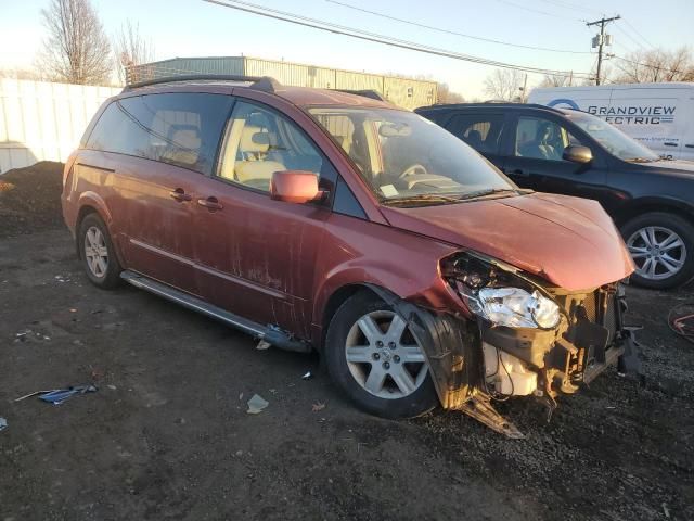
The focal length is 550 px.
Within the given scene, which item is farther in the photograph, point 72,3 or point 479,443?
point 72,3

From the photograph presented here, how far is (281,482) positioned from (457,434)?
102 cm

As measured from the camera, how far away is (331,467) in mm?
2729

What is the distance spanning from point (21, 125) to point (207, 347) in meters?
10.9

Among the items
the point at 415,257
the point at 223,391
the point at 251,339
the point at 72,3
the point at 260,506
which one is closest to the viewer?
the point at 260,506

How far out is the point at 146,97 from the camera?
4879 mm

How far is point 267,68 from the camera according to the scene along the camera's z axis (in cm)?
2962

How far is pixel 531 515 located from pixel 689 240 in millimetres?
4549

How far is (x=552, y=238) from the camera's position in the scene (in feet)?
9.81

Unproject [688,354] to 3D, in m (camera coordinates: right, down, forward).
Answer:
(2.65, 0.73, 4.28)

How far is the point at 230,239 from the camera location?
12.3 ft

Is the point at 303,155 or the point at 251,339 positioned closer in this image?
the point at 303,155

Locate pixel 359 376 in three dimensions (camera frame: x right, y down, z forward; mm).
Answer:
(73, 677, 3230)

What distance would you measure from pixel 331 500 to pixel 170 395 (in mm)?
1388

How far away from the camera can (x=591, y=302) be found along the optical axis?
3098 mm

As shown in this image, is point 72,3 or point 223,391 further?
point 72,3

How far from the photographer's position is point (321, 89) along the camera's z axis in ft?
14.1

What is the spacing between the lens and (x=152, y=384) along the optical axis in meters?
3.53

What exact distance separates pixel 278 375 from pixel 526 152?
14.9 feet

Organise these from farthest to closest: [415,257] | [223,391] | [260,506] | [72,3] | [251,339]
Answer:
[72,3] → [251,339] → [223,391] → [415,257] → [260,506]

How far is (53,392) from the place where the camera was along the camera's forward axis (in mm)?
3375

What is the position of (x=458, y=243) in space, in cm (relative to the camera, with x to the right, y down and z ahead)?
(57, -9, 282)

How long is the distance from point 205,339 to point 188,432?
1.34 metres
